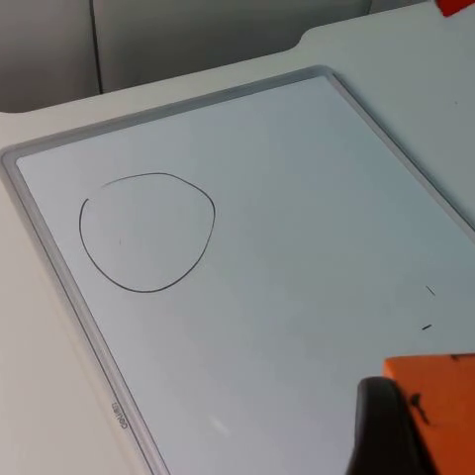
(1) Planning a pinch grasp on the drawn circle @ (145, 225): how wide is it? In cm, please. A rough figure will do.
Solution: 12cm
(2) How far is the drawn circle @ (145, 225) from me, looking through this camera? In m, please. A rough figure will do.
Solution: 0.56m
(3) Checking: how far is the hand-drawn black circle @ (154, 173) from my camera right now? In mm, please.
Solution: 604mm
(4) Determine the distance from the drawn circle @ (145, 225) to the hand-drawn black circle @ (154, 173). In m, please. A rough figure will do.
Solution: 0.07m
